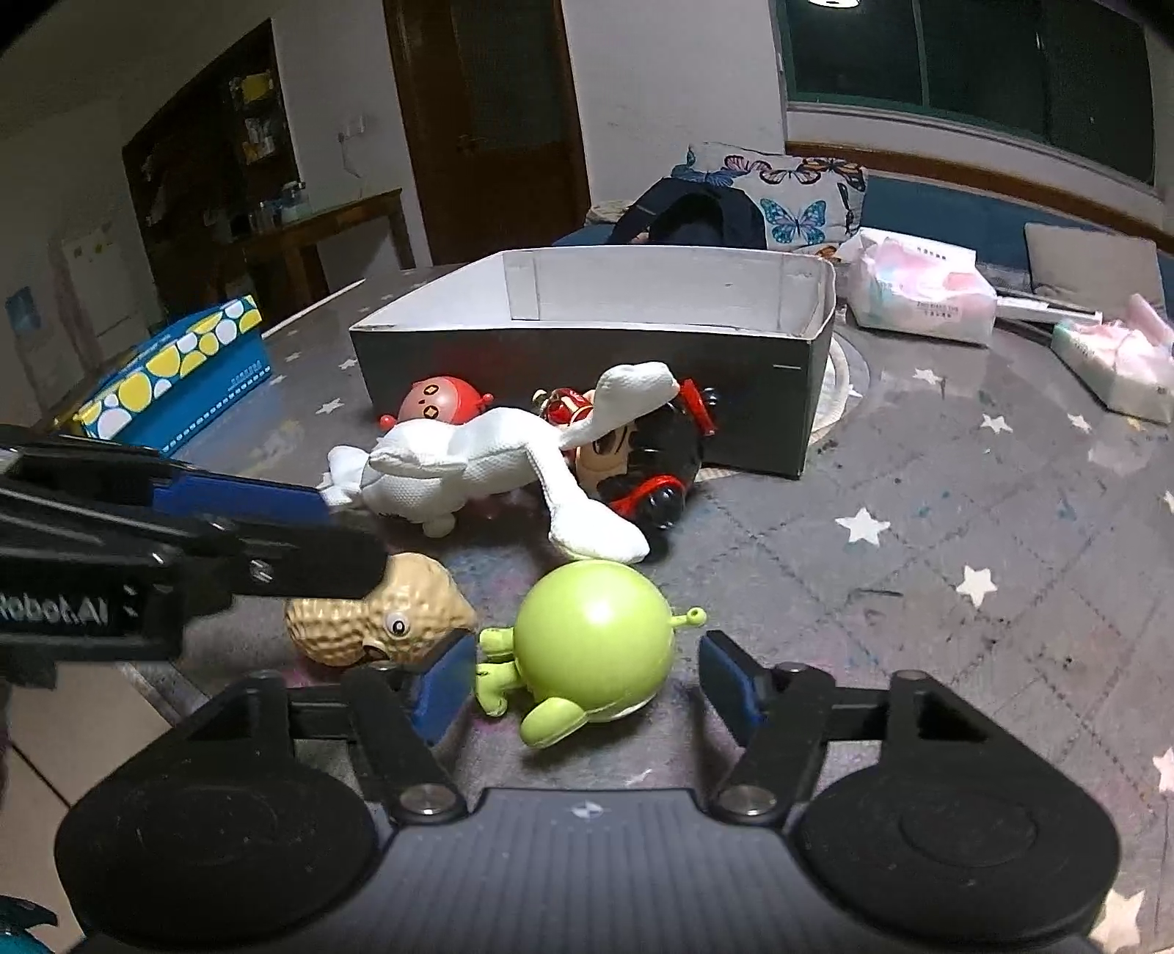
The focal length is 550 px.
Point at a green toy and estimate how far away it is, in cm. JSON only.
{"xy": [588, 643], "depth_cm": 14.6}
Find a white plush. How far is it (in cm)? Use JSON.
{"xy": [425, 468], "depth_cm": 22.1}
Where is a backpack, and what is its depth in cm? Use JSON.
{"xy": [679, 210], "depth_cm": 123.8}
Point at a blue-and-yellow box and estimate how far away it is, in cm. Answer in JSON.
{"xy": [181, 379], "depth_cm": 39.1}
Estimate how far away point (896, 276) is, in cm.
35.6
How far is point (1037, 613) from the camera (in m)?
0.165
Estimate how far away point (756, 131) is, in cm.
158.7
